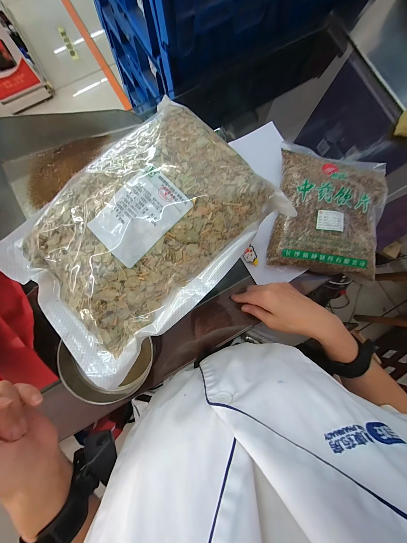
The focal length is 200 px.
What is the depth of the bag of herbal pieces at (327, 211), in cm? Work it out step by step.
Edges: (335, 159), (318, 272)
Physical span ≈ 20.4 cm
Span in the image = √((335 - 318)² + (272 - 159)²) = 114 px
Depth = focal length × physical span / span in the image = 200 × 20.4 / 114 = 35.8 cm
